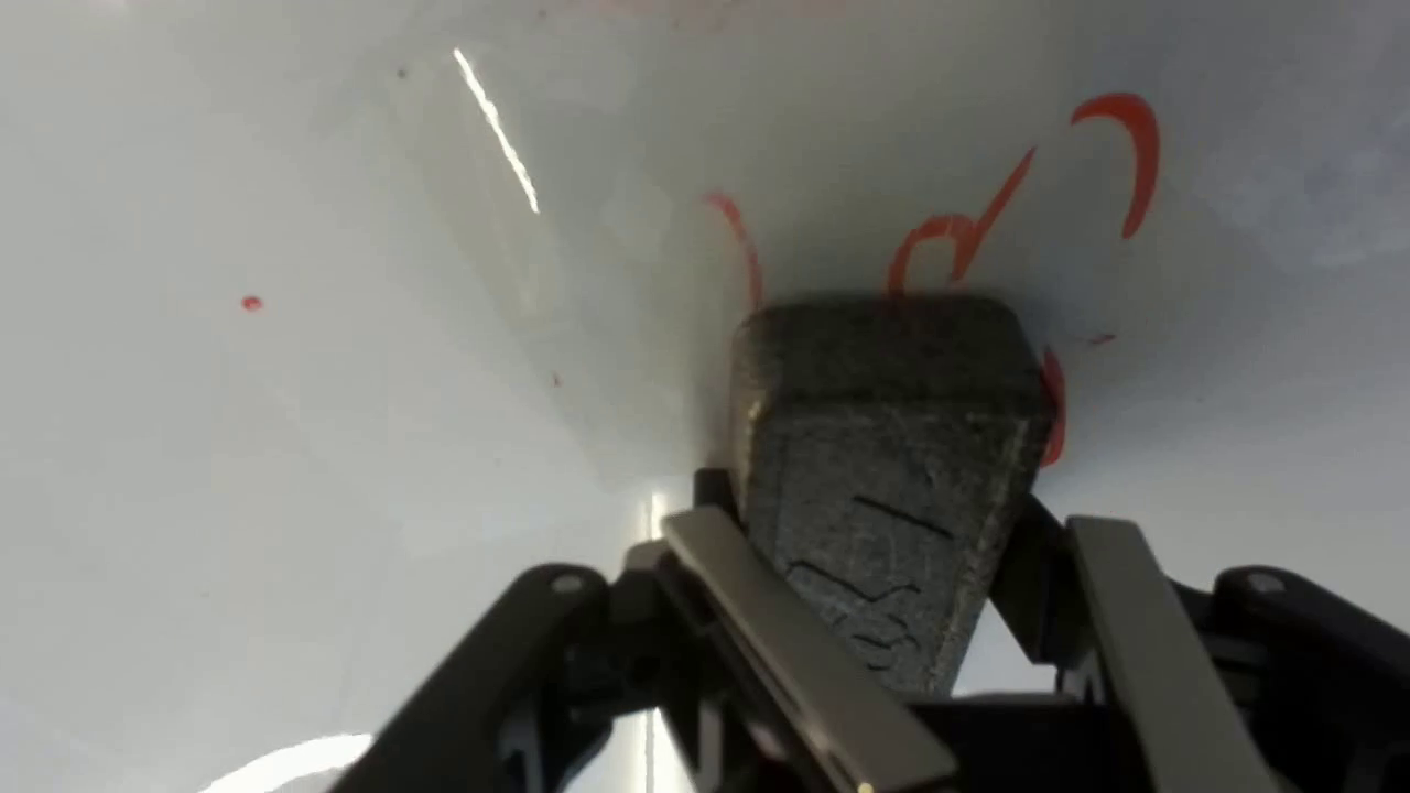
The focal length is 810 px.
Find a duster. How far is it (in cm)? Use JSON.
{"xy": [892, 463], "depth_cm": 13.1}
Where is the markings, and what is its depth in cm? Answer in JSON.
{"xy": [1140, 155], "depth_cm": 13.4}
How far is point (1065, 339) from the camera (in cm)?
15.6
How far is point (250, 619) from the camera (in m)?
0.20
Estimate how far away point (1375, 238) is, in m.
0.14
